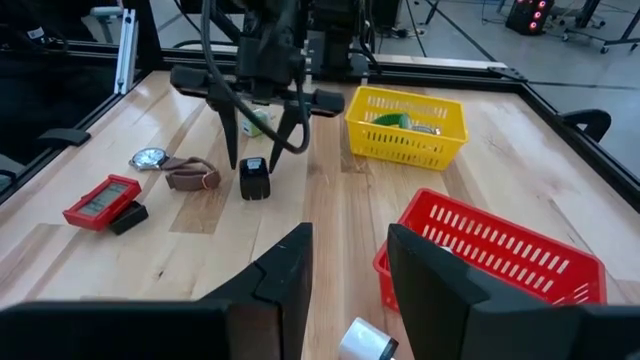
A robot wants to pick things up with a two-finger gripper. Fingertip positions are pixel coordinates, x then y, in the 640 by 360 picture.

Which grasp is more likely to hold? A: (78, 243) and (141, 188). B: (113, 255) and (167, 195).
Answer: A

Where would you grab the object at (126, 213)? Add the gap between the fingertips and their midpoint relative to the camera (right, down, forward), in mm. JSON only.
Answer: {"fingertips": [[61, 237], [157, 198]], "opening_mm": 90, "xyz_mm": [-212, 36, 329]}

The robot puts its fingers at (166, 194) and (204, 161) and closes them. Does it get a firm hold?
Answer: Yes

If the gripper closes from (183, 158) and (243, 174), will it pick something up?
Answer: No

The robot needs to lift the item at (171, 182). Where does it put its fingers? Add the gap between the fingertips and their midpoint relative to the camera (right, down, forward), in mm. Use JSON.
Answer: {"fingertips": [[166, 199], [210, 159]], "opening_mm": 80, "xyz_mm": [-154, -3, 384]}

